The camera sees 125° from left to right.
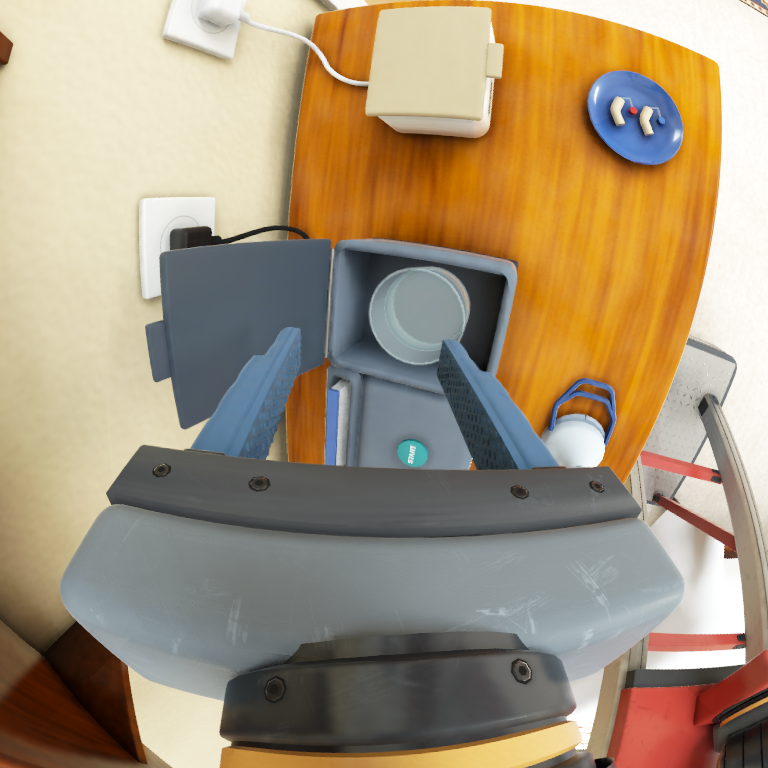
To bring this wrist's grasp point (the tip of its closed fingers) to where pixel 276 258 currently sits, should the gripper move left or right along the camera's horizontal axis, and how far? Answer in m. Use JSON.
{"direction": "left", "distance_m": 0.067}

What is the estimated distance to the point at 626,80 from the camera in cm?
18.6

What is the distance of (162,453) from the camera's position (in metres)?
0.072

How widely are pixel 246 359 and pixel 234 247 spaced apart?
79 millimetres

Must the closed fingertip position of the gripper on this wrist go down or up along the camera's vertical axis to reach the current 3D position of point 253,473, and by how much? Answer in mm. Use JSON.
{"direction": "down", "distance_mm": 39}

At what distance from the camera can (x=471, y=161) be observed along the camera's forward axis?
0.937 ft

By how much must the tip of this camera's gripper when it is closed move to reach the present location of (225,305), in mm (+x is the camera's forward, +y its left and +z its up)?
(-3, 92, 31)

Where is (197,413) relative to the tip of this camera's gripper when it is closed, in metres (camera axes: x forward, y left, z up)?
(0.002, 0.115, -0.038)

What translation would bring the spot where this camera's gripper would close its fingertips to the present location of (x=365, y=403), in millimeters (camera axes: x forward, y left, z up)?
(118, 9, -37)

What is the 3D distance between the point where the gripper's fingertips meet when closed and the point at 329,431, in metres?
0.145

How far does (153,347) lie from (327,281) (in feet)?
0.515

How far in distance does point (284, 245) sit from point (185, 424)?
140 mm

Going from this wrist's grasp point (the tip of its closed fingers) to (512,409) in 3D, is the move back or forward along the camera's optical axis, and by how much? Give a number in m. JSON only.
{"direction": "back", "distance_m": 0.073}

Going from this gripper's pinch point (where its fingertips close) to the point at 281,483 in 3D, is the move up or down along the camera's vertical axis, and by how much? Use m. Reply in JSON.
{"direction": "down", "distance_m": 0.040}

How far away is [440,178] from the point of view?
30.3 cm

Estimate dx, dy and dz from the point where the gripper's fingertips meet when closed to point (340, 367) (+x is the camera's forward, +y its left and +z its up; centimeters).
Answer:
(11.4, 3.2, -0.4)

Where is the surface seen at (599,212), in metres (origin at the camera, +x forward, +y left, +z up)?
(0.261, -0.202, 0.161)

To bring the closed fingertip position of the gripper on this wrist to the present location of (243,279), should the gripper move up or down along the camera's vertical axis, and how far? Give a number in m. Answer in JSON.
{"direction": "up", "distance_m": 0.049}

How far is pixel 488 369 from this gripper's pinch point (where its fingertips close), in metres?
0.112

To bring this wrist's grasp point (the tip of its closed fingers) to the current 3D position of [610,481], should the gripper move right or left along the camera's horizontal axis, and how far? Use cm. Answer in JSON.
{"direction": "right", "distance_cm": 6.9}
